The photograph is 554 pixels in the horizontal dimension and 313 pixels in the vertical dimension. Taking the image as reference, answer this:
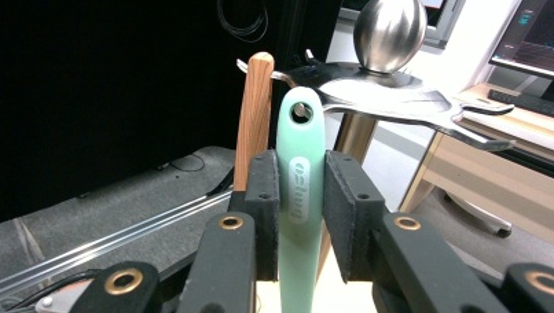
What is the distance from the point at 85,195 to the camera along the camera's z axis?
56.33 inches

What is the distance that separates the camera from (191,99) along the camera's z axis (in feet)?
4.89

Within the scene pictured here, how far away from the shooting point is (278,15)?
135.0cm

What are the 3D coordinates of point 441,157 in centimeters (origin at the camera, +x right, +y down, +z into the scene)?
(75.8, 0.3, 137.3)

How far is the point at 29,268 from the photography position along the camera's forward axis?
41.31 inches

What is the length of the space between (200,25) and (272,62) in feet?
4.33

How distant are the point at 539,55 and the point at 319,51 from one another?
3.145 ft

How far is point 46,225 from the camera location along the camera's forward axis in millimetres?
1237

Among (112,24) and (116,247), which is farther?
(116,247)

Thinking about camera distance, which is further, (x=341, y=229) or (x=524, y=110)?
(x=524, y=110)

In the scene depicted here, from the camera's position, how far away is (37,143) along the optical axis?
3.469 feet

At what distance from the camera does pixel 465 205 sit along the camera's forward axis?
5.640 feet

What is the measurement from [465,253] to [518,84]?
97.6 centimetres

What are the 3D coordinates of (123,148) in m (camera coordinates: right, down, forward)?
(-0.693, -0.034, 1.334)

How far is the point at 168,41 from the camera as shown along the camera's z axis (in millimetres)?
1243

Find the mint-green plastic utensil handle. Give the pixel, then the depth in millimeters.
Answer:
[300,198], 110 millimeters

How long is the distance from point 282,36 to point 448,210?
141.7 centimetres

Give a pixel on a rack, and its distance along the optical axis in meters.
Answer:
(396, 95), 0.132 meters

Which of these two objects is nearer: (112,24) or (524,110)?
(112,24)
